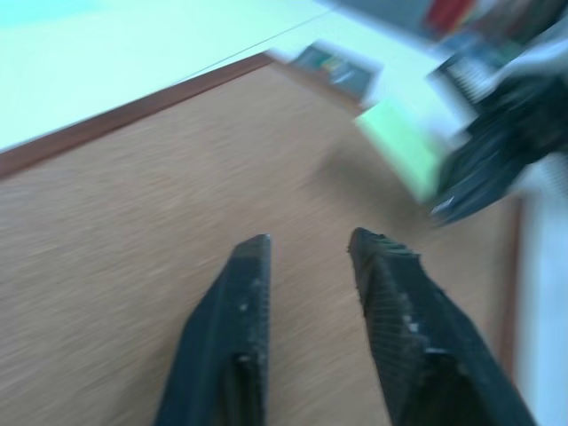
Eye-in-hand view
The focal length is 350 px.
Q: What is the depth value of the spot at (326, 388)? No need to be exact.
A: ~150 mm
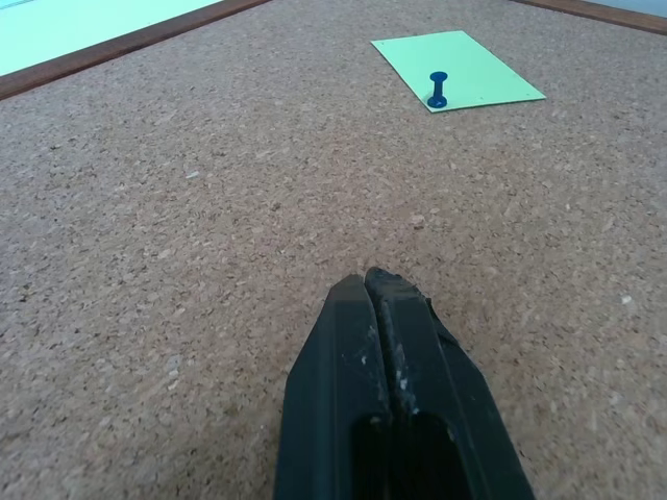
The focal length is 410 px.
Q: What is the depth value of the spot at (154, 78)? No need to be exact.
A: ~186 mm
